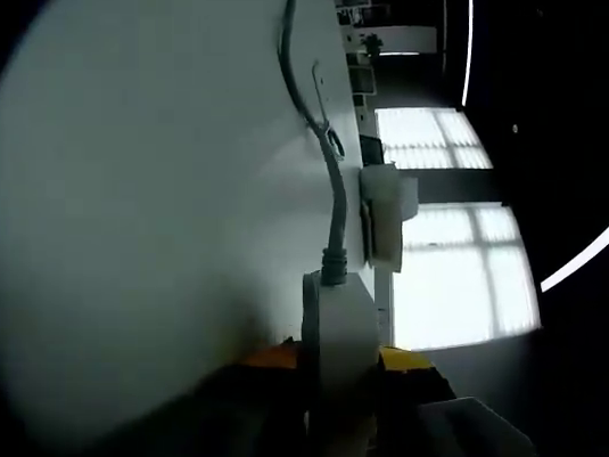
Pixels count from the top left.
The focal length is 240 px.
(1) Based on this photo, what's the distance between the spot at (378, 148) and the spot at (410, 129), in m?
Solution: 1.64
(2) Please tell me the depth of the spot at (378, 148) as seen from the camera. (Unit: m)
Solution: 2.53
(3) Estimate how far the spot at (285, 337) lies from the spot at (425, 99) in the physical scene. (Unit: m)
Solution: 5.21
(4) how far away is the spot at (482, 245) from the camera in this shot
(Unit: m)
Solution: 2.31
(5) How far is the spot at (410, 129) from where the picture was taken, in m?
Solution: 3.58
